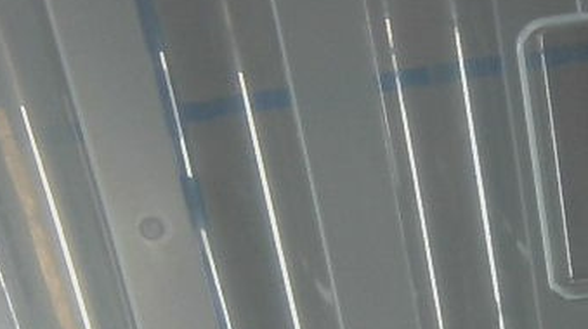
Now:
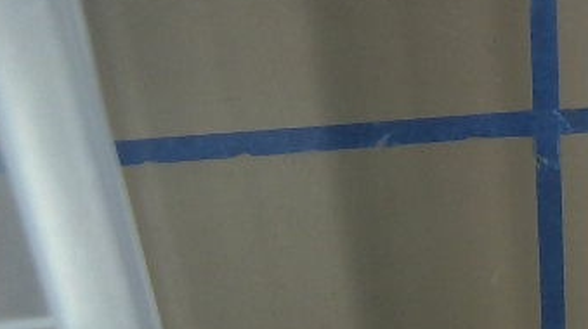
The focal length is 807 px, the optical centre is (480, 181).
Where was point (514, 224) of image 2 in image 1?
out of view
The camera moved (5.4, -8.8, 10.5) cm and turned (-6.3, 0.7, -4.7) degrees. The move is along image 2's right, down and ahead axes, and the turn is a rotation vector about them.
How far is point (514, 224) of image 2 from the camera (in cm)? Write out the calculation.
Match in image 1: out of view, so can't triangulate
Depth ≈ 32.3 cm
